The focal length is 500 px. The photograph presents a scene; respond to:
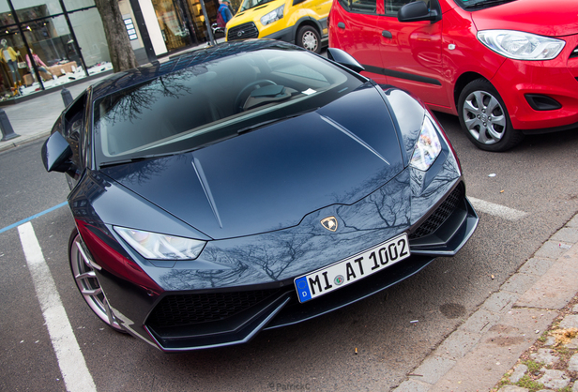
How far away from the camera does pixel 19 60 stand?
16.9 m

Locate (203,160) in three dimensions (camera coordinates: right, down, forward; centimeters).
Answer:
(-46, -19, 268)

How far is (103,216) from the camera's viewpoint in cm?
245

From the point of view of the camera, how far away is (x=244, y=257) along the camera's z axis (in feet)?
7.11

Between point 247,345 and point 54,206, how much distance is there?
12.7 ft

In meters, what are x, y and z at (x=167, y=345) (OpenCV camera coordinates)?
(-0.55, 0.68, 2.27)

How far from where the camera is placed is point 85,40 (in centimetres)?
1854

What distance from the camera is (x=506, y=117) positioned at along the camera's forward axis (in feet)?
13.0

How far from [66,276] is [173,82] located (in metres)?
1.78

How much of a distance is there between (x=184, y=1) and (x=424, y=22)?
19.9m

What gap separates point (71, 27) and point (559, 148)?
18.2m

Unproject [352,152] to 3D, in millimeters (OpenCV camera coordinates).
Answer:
(325, -224, 2562)

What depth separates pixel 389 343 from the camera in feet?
7.85

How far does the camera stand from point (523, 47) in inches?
143

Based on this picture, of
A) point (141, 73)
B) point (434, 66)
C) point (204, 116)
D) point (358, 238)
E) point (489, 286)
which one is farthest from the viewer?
point (434, 66)

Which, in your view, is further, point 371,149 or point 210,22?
point 210,22

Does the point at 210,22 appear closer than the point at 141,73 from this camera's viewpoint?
No

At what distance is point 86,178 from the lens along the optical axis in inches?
113

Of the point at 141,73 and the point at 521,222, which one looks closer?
the point at 521,222

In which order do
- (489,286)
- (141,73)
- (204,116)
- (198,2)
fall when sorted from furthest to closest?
(198,2) → (141,73) → (204,116) → (489,286)

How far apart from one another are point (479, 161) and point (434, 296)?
1.94 metres

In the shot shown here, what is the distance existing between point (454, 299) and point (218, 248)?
50.2 inches

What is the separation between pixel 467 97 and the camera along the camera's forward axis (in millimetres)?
4233
